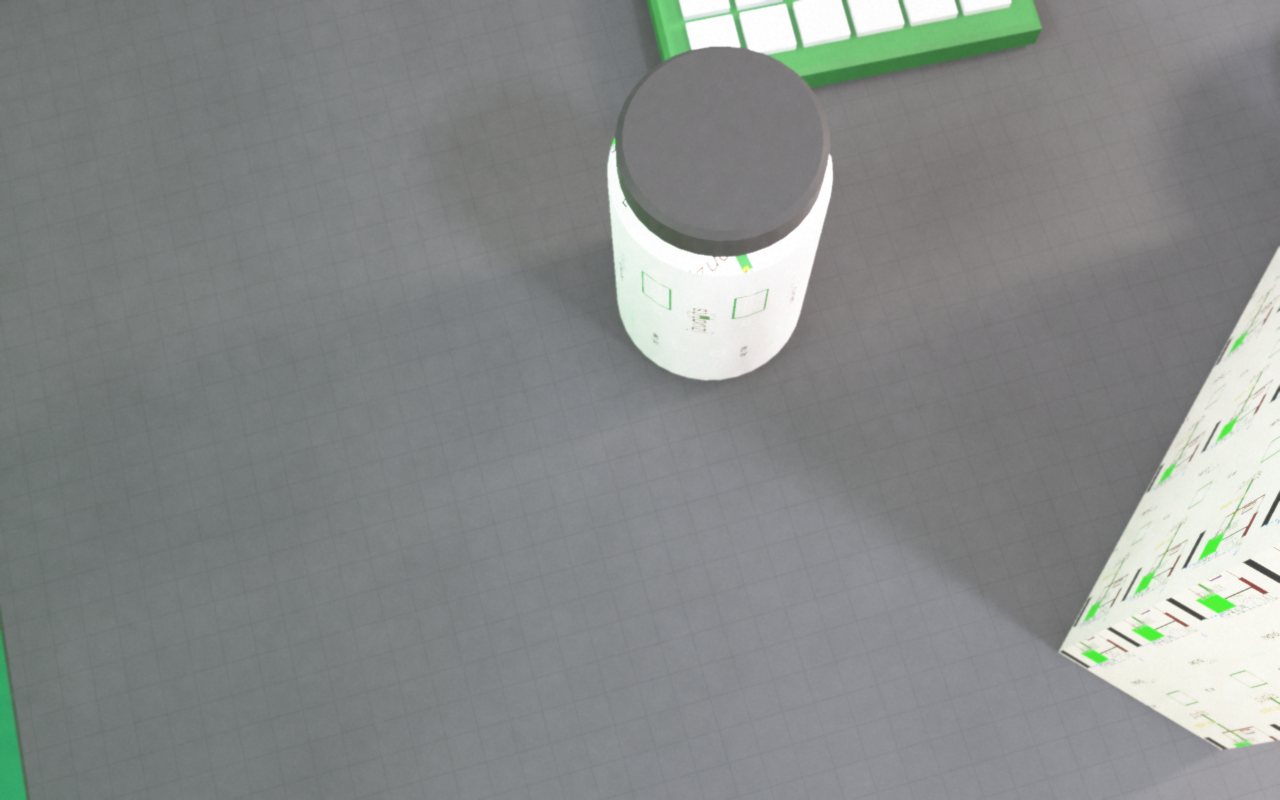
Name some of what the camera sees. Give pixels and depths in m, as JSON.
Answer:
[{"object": "jar", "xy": [717, 208], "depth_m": 0.379}]

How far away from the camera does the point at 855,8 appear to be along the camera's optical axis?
510 mm

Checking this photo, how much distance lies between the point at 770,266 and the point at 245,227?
20.5 centimetres

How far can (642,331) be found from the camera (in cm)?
46.6

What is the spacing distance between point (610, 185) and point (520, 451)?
0.115 meters

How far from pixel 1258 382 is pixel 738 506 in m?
0.160

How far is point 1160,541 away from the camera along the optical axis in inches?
16.11

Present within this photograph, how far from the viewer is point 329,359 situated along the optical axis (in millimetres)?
493

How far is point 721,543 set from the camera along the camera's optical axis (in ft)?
1.554

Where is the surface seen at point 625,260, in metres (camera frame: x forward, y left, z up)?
(0.425, 0.004, 0.040)

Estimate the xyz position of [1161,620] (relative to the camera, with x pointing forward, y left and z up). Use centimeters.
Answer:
(37.9, -13.3, -5.6)

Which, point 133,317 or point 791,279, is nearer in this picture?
point 791,279

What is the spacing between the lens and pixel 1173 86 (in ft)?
1.700

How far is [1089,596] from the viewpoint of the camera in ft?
1.526

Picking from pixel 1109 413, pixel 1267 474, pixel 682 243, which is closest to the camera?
pixel 1267 474

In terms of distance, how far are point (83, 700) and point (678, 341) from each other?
0.711 ft

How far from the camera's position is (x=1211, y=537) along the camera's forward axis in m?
0.355
